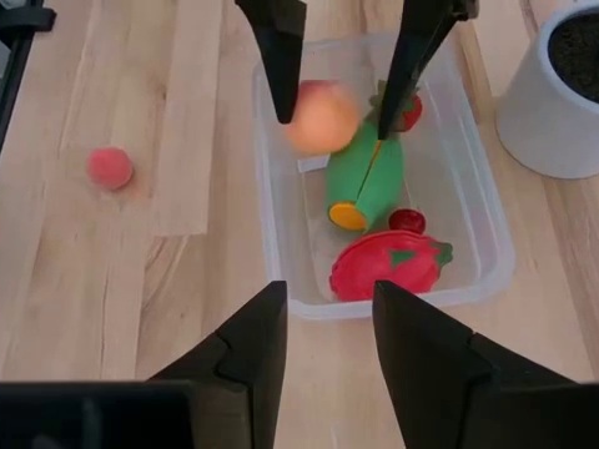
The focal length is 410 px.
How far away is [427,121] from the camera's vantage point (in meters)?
0.271

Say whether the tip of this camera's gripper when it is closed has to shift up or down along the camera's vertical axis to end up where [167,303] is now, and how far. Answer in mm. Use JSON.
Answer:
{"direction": "down", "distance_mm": 37}

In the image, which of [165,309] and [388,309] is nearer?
[388,309]

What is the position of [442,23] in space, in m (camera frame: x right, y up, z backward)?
(0.070, 0.098, -0.197)

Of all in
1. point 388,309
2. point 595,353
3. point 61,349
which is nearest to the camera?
point 388,309

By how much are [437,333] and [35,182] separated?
36.5 centimetres

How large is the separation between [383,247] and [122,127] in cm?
25.1

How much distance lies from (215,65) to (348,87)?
0.510 ft

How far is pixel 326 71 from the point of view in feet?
0.870

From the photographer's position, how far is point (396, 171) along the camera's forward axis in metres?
0.266

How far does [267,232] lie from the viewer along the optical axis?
8.25 inches

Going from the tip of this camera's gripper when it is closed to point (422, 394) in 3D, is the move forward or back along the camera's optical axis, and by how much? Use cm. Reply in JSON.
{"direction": "back", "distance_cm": 3.3}

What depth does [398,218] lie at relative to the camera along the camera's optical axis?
27.0 cm

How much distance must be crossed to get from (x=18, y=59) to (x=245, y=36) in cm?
22.6

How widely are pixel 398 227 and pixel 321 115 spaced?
0.289ft

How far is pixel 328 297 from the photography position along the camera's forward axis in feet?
0.916

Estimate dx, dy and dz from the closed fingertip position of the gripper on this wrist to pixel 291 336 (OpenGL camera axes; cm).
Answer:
(-1.6, -5.6, -16.3)

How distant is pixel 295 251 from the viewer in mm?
295

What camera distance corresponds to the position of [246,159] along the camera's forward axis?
0.327 m

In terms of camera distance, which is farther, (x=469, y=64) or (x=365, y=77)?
(x=469, y=64)

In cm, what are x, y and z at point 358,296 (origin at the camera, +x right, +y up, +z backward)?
(3.6, -4.3, -24.4)

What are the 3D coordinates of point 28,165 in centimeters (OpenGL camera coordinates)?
(-23.3, 5.1, -34.5)

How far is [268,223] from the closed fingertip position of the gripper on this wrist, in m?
0.107

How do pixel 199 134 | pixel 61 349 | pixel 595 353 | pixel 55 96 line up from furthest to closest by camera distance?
pixel 55 96 > pixel 199 134 > pixel 61 349 > pixel 595 353

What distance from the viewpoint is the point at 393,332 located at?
0.292ft

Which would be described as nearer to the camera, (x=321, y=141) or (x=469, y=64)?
(x=321, y=141)
